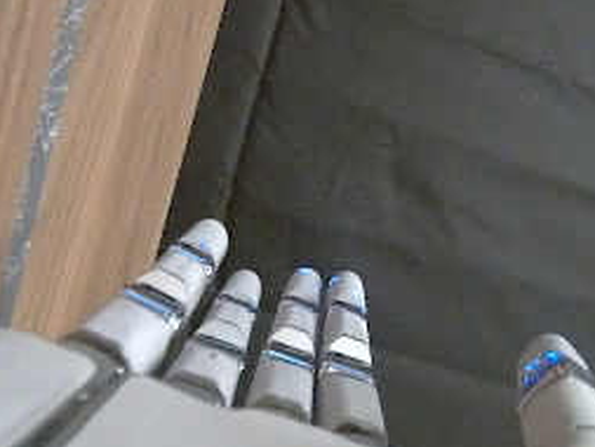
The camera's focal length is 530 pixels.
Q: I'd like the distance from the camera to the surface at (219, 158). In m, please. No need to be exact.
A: 0.52 m.
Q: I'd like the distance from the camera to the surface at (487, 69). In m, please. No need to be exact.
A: 0.50 m.
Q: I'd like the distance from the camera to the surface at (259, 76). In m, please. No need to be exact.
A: 0.51 m.
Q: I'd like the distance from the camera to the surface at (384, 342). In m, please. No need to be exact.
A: 0.51 m.
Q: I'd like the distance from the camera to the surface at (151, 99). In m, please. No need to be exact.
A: 0.39 m.
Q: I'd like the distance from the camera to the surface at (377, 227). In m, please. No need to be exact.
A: 0.51 m.
